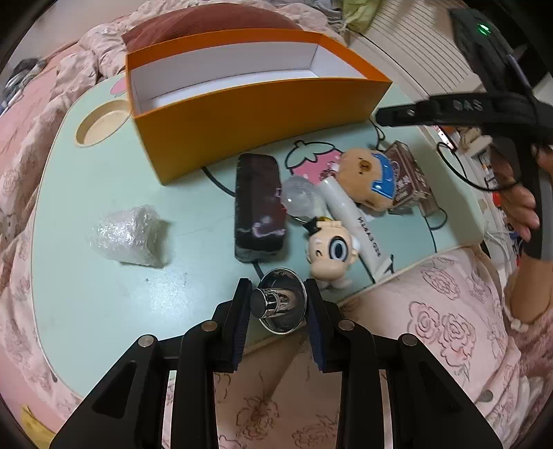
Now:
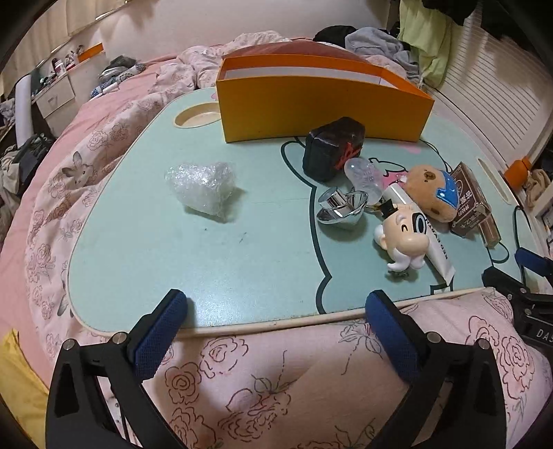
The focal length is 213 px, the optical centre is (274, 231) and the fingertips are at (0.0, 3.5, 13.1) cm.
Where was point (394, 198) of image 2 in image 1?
[327, 197]
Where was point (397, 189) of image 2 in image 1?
[330, 182]
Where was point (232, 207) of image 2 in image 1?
[164, 246]
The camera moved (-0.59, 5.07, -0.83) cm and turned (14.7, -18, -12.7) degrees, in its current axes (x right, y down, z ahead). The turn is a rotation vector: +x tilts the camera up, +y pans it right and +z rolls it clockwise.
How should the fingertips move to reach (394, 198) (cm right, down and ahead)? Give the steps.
Same point in image 1: (327, 197)
Lens distortion: significant, but it mostly cancels in the depth
With the camera's turn undone = (327, 197) rotated by (-14.7, 18, 12.7) degrees = (408, 274)
Parallax in y = 274 - 198 = 76 px
Pixels from centre = 274 - 231 = 43 px
Depth = (focal length * move down - pixels from centre * move ahead) / parallax = (213 * 5.07 - 43 * (-0.83)) / 76 = (1079.91 - (-35.69)) / 76 = 1115.6 / 76 = 14.7 cm
Right of the camera ~ 9.4 cm
Down from the camera ~ -2.6 cm
From the fingertips = (right, down, depth) - fingertips = (9.4, -2.6, 14.7) - (0.0, 3.5, 13.1) = (9.4, -6.1, 1.6) cm
Between the fingers? no
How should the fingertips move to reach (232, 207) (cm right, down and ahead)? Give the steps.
Same point in image 1: (164, 246)
Lens distortion: significant, but it mostly cancels in the depth
With the camera's turn undone = (164, 246) rotated by (-14.7, 18, 12.7) degrees = (230, 282)
Parallax in y = 282 - 207 = 75 px
Pixels from centre = 282 - 231 = 51 px
Depth = (focal length * move down - pixels from centre * move ahead) / parallax = (213 * 5.07 - 51 * (-0.83)) / 75 = (1079.91 - (-42.33)) / 75 = 1122.24 / 75 = 15.0 cm
Right of the camera = (x - centre x) * depth / focal length = (232 - 274) * 15.0 / 213 = -3.0 cm
Down from the camera = (y - centre y) * depth / focal length = (207 - 231) * 15.0 / 213 = -1.7 cm
From the fingertips = (right, down, depth) - fingertips = (-3.0, -1.7, 15.0) - (0.0, 3.5, 13.1) = (-3.0, -5.2, 1.9) cm
Between the fingers? no
